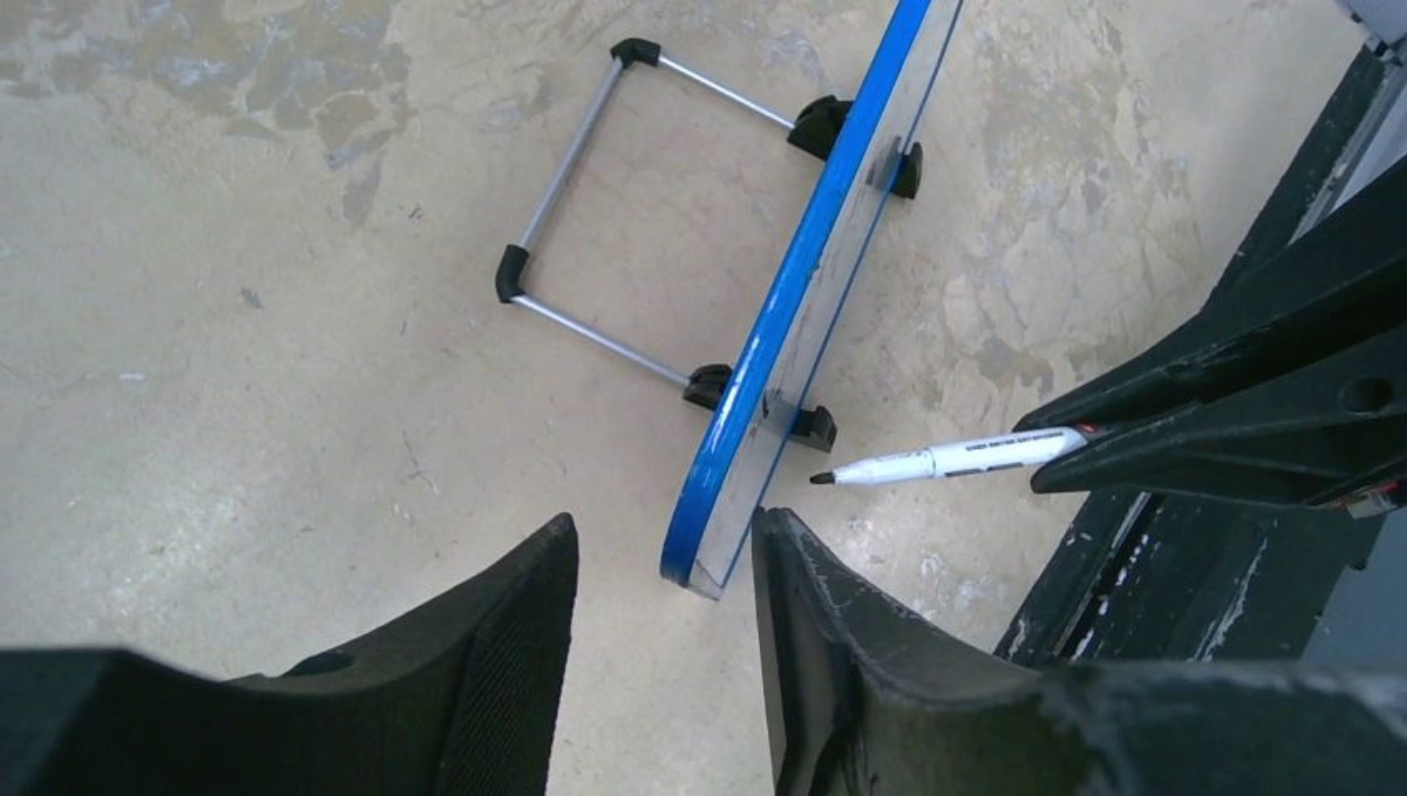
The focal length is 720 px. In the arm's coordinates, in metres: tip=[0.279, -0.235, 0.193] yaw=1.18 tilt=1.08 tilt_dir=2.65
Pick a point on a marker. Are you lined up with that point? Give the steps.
Marker: at (1027, 448)
Where the gripper would land if it went straight down: (676, 521)
Offset right in the image ≈ 0.107 m
Offset up in the image ≈ 0.024 m
Image right, in the arm's axes = (cos(yaw), sin(yaw)) = (cos(1.18), sin(1.18)) = (0.381, 0.925)
Image up, in the arm's axes = (-sin(yaw), cos(yaw)) = (-0.925, 0.381)
Move = offset right * image right + offset up * image up = 0.107 * (0.381, 0.925) + 0.024 * (-0.925, 0.381) = (0.019, 0.108) m
Target = tip + move = (0.279, -0.235) + (0.019, 0.108) = (0.298, -0.127) m
Length of the move = sqrt(0.019^2 + 0.108^2) = 0.110 m
Lined up (within 0.02 m)? 0.110 >= 0.02, so no
